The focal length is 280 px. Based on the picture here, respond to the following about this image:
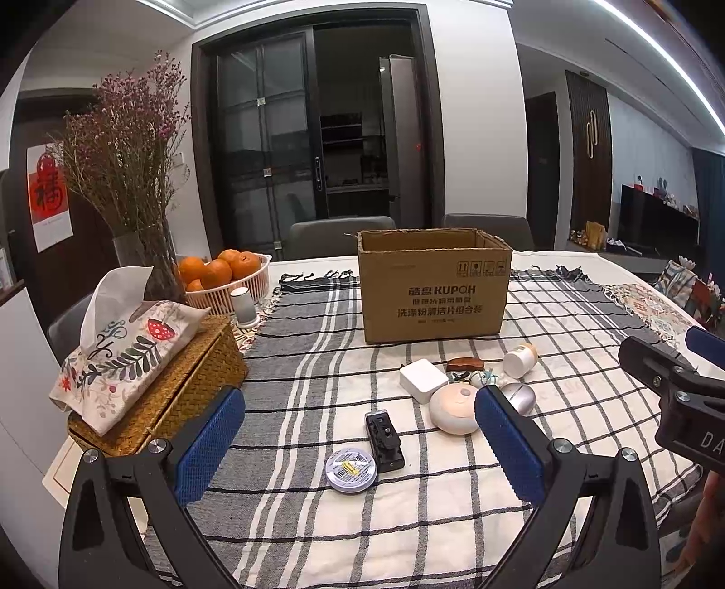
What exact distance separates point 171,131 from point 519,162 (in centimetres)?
182.8

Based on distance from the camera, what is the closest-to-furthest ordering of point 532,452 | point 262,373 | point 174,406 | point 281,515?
point 532,452, point 281,515, point 174,406, point 262,373

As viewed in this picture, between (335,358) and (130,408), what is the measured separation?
0.978 ft

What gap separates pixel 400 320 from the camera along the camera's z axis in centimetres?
41.9

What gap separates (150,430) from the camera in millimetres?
184

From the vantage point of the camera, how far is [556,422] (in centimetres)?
25.8

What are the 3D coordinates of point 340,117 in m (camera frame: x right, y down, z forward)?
(-0.129, -1.323, 1.602)

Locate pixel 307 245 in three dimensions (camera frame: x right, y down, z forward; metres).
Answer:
(-0.168, -0.207, 0.892)

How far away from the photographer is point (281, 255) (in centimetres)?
183.7

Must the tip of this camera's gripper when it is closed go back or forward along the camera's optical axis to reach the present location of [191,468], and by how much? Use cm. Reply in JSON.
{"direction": "back", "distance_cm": 6.8}

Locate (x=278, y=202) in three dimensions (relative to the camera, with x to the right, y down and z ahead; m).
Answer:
(-0.523, -0.691, 1.676)

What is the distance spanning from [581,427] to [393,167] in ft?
5.90

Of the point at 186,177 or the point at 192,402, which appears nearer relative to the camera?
the point at 192,402

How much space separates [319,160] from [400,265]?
1.47m

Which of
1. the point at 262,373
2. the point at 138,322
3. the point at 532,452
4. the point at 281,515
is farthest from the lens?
the point at 262,373

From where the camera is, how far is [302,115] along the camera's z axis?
4.583 feet

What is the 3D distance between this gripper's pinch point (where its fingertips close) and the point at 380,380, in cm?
25.0

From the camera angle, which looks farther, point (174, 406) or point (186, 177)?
point (186, 177)

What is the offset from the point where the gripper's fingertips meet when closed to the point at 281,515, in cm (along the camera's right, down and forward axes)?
(-7.4, 16.2, 7.3)

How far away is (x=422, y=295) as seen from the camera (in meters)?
0.40

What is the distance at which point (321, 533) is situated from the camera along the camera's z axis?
7.39 inches

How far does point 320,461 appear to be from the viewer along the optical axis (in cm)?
26.2

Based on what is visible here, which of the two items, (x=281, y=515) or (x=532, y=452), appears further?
(x=281, y=515)

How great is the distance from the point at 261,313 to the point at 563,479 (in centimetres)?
59.3

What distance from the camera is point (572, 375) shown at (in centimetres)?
32.0

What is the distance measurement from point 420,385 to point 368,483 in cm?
14.0

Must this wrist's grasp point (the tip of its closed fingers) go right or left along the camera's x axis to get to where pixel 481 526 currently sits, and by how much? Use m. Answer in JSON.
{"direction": "right", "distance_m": 0.111}
